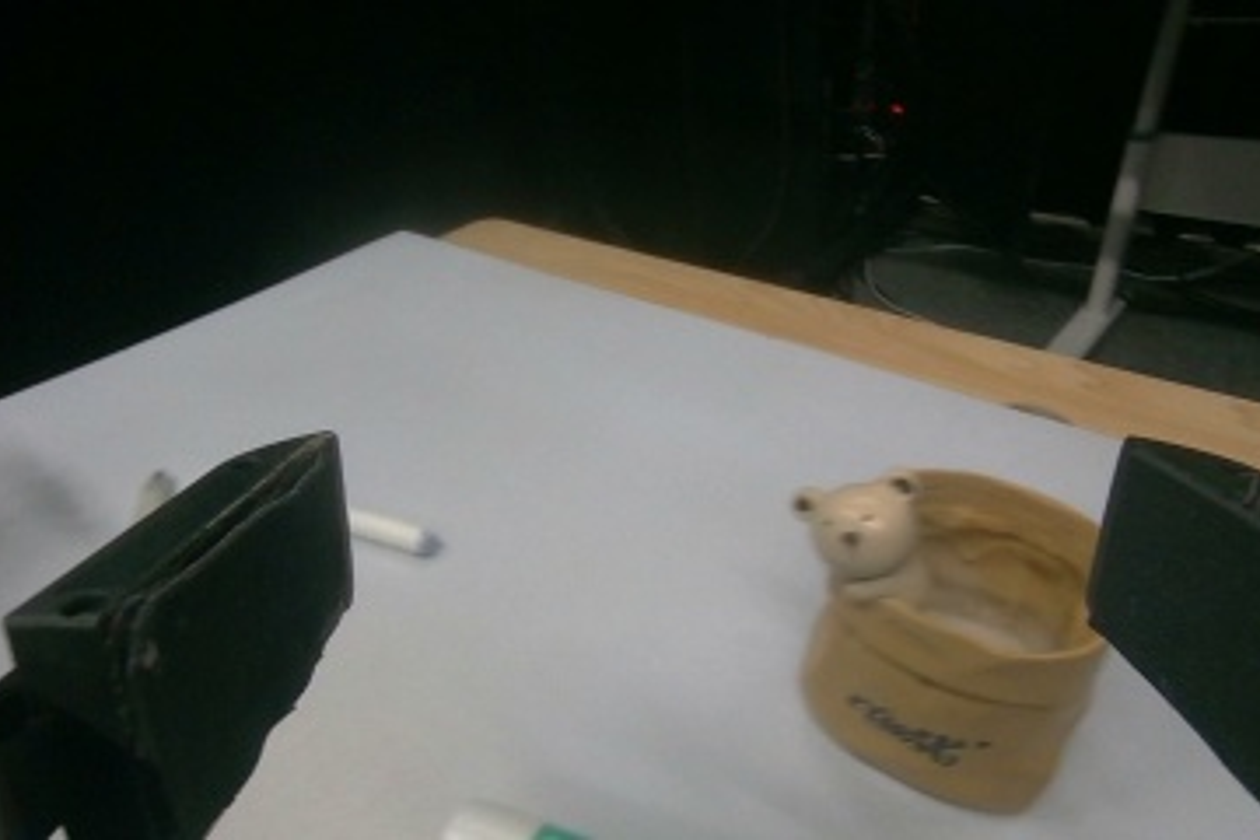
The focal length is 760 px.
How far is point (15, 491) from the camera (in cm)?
42.1
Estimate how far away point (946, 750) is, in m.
0.21
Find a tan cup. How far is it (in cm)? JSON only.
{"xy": [953, 708], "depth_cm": 20.3}
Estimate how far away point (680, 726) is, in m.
0.26
